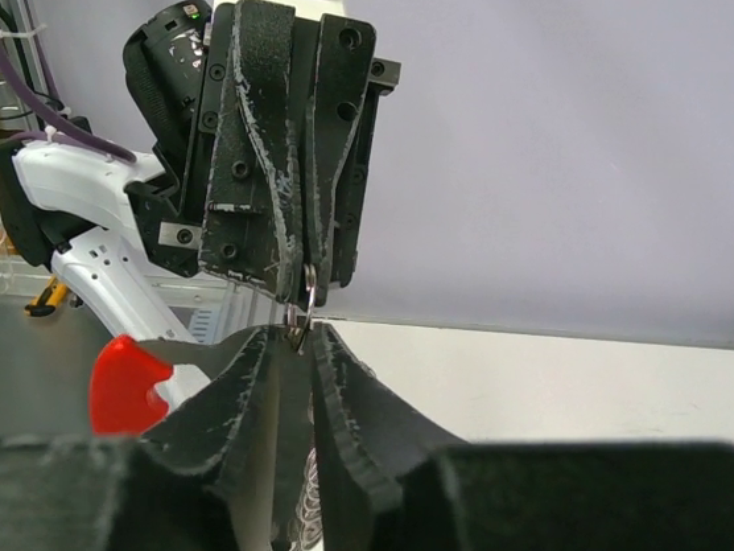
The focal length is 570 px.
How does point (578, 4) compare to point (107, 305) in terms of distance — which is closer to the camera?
point (107, 305)

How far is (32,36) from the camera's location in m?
0.575

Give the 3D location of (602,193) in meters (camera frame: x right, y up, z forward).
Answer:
(0.291, 0.103, 0.748)

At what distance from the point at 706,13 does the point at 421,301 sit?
474 millimetres

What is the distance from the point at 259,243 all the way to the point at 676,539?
184mm

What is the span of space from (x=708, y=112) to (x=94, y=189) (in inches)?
25.94

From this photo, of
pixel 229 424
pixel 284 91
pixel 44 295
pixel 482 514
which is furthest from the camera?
pixel 44 295

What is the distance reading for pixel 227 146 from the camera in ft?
0.706

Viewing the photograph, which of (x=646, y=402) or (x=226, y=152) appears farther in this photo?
(x=646, y=402)

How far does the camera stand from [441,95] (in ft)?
2.159

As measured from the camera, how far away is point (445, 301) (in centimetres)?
86.5

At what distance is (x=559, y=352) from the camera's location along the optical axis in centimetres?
81.7

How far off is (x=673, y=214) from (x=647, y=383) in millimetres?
222

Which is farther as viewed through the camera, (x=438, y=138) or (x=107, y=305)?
(x=438, y=138)

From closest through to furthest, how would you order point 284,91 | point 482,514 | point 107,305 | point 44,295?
1. point 482,514
2. point 284,91
3. point 107,305
4. point 44,295

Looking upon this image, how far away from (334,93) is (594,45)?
1.693ft

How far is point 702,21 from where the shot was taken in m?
0.617

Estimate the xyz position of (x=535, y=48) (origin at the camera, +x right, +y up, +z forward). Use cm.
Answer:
(17.7, 24.3, 62.7)

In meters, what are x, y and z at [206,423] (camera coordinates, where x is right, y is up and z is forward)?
(-0.024, -0.022, 0.082)

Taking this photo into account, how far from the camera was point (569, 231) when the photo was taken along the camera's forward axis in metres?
0.788

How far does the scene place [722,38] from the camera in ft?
2.067

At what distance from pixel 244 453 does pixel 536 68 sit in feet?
2.142

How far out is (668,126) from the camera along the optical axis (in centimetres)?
69.3
